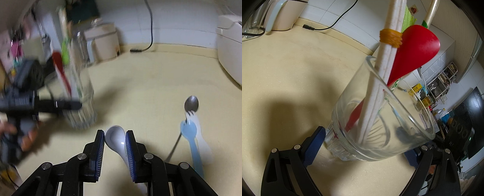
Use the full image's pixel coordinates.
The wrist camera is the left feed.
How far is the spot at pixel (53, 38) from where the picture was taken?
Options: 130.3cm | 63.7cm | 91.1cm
63.7cm
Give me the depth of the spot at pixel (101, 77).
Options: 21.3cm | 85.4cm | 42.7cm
42.7cm
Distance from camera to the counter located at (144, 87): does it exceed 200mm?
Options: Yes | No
Yes
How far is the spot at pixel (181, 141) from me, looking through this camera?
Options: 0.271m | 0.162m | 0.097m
0.162m
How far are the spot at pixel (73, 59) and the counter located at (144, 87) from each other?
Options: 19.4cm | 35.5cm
19.4cm
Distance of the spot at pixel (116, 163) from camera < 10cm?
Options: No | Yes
No
